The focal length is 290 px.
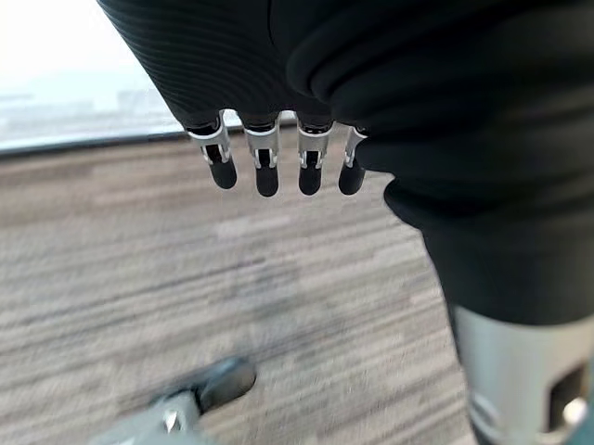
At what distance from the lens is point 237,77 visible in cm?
7.6

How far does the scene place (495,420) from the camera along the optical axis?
0.07m

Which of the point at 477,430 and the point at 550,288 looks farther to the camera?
the point at 477,430

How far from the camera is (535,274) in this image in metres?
0.05

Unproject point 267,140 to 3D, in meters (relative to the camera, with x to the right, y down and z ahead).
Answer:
(-0.019, -0.051, 0.151)

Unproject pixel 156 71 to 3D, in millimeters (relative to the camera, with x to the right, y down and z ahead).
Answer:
(-39, -44, 77)

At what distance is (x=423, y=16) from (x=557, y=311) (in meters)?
0.06

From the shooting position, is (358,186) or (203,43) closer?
(203,43)

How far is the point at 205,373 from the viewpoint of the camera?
0.53m

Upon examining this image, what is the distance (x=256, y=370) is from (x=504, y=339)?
0.54 meters

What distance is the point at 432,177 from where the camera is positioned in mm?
57

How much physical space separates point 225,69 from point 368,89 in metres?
0.04

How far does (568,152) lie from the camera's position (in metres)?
0.04

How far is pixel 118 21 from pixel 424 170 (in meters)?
0.07

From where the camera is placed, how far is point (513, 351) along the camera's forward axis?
6.3 centimetres

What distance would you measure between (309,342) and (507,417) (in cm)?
54.1

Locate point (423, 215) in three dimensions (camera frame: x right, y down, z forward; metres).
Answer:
(0.026, -0.005, 0.062)

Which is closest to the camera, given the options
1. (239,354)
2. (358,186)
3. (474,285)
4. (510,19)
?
(510,19)

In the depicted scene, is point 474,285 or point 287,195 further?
point 287,195

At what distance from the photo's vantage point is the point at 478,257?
0.189 feet

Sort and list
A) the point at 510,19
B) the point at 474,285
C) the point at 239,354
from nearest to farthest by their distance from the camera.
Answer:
1. the point at 510,19
2. the point at 474,285
3. the point at 239,354

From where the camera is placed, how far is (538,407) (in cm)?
6.5

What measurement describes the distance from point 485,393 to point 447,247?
0.04 m
